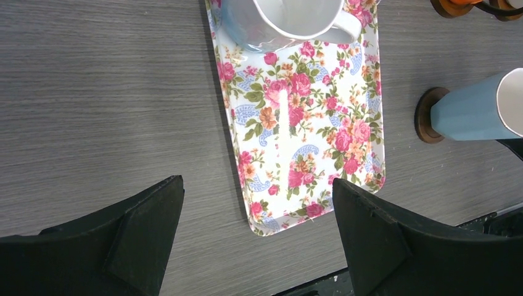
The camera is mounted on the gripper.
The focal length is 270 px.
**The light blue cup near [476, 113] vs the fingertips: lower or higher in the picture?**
Higher.

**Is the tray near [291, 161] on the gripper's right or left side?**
Right.

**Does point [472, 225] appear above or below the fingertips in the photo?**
Below.

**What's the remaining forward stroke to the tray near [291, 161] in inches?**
Roughly 4.7 inches.

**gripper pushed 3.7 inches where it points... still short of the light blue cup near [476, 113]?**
Yes.

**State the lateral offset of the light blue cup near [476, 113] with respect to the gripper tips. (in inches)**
10.9 inches right.

